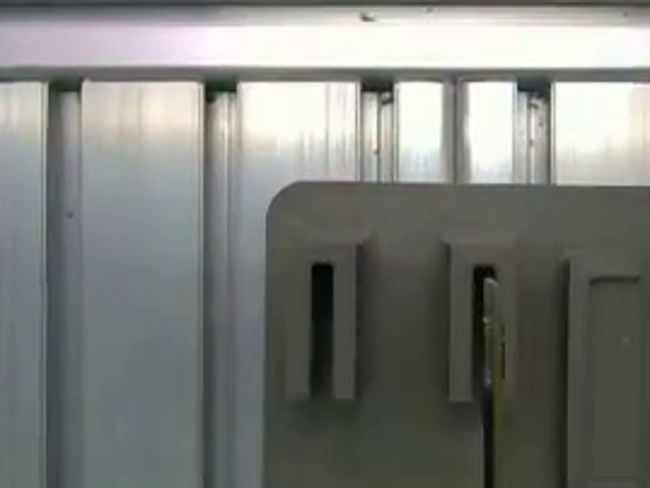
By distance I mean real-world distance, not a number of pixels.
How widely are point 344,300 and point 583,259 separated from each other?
0.190 feet

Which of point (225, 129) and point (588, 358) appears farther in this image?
point (225, 129)

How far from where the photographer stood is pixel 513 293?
21.2 cm

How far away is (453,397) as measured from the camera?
0.220m

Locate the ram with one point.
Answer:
(491, 436)

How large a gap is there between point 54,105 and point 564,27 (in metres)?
0.133

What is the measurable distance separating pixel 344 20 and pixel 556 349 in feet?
0.324

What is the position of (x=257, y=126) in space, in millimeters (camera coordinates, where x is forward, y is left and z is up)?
(247, 17, 30)

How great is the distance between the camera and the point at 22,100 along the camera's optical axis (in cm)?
25.2

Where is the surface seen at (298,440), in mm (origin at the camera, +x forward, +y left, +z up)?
(239, 6, -48)

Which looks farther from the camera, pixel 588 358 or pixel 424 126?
pixel 424 126

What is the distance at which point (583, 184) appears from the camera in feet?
0.775

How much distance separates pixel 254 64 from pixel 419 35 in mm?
43

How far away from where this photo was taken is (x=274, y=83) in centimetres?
24.7

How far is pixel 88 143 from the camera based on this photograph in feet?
0.825

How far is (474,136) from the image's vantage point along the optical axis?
242mm

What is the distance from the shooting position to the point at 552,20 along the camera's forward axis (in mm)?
241

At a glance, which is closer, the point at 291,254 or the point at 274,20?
the point at 291,254
